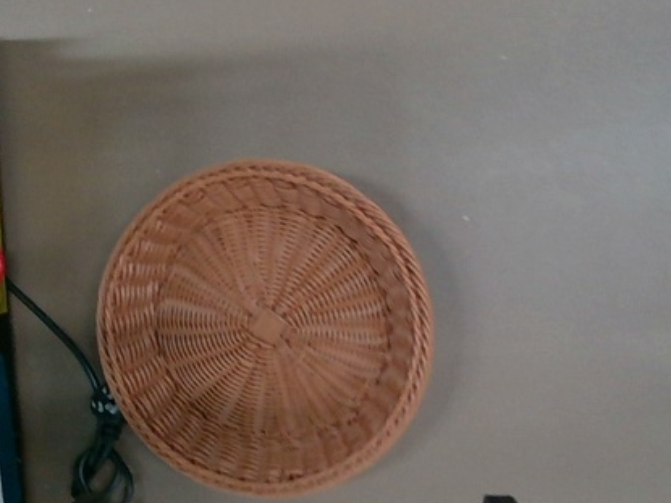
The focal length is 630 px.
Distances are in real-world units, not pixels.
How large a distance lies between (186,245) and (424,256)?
216mm

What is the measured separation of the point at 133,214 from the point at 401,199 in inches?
9.88

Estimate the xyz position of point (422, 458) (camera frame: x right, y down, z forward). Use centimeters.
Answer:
(8.3, 19.7, 58.0)

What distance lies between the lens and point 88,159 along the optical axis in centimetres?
59.9

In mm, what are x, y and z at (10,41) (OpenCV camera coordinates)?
(-300, -193, 602)

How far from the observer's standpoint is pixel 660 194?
0.548m

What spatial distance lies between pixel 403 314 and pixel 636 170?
0.789 feet

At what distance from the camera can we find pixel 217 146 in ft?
1.922

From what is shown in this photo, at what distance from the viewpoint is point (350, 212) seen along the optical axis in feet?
1.731

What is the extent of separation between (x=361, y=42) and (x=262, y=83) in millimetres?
95

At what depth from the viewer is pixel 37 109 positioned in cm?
60.2

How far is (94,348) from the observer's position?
607 mm

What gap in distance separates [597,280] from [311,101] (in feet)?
0.993

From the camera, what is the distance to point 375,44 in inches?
22.33

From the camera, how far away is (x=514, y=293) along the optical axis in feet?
1.851

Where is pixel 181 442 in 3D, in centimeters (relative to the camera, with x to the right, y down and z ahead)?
(-13.9, 17.3, 55.7)

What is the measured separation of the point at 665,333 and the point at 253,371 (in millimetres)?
376

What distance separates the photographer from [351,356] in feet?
1.858

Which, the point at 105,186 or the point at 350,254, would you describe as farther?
the point at 105,186

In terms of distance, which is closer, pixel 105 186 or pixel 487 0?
pixel 487 0
